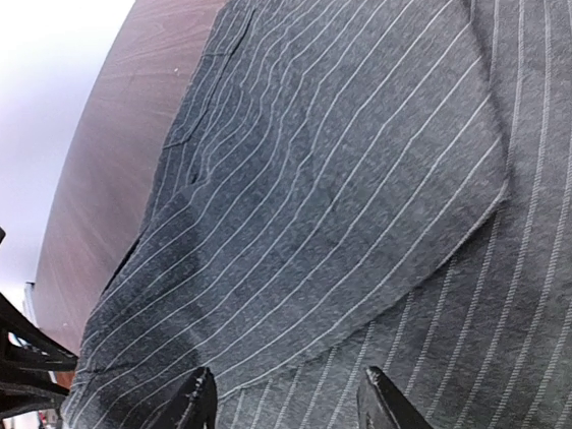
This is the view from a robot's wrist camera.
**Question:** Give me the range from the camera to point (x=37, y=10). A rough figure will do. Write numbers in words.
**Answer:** Fourteen inches

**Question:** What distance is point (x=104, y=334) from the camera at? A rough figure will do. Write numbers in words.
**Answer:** Six inches

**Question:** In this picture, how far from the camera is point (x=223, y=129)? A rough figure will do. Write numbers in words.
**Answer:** Eight inches

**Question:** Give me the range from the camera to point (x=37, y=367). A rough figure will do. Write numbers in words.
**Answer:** Seven inches

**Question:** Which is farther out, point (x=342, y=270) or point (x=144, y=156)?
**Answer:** Point (x=144, y=156)

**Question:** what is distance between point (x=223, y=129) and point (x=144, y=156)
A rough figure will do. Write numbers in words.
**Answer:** Five inches

